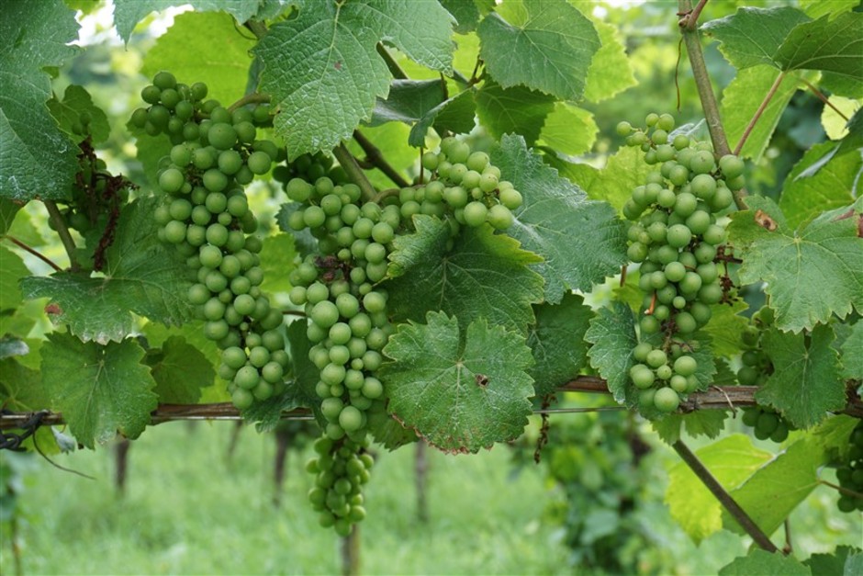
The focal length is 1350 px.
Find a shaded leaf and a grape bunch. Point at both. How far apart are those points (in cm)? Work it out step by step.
Shaded leaf: at (459, 382), depth ≈ 69.1 cm
Grape bunch: at (364, 298), depth ≈ 69.7 cm
Gap across the image ≈ 6.5 cm
Depth gap = 69.7 - 69.1 = 0.6 cm
Distance = √(gap across the image² + depth gap²) = √(6.5² + 0.6²) = 6.5 cm
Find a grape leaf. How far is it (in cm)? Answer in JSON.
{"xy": [561, 222], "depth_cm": 72.5}
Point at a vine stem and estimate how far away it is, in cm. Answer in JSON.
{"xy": [723, 496], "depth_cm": 84.4}
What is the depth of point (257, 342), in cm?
72.6
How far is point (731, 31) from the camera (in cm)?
74.3
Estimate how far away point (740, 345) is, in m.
0.771
